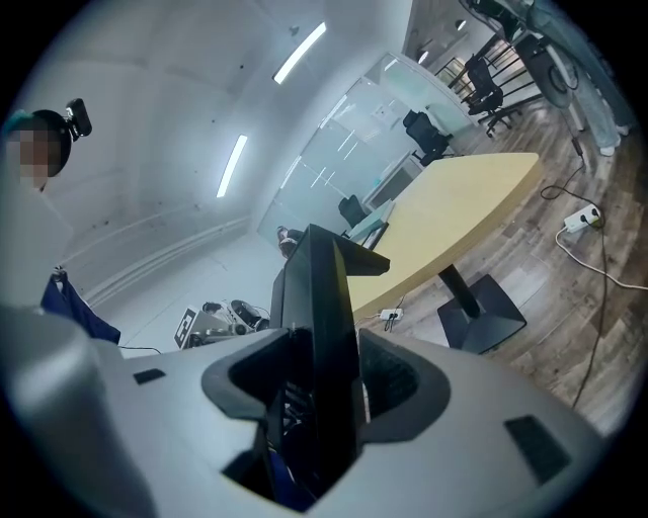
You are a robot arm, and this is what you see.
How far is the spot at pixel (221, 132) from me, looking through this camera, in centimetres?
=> Looks like 206.8 centimetres.
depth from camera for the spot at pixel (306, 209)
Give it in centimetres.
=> Looks like 341.5 centimetres.
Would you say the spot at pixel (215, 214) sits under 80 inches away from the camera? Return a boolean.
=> False
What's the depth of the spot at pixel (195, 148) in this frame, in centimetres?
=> About 200.2 centimetres from the camera.
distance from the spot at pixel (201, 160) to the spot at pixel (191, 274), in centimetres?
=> ~229.2 centimetres
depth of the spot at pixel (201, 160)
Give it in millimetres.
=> The camera is 2244 millimetres from the spot at pixel (201, 160).
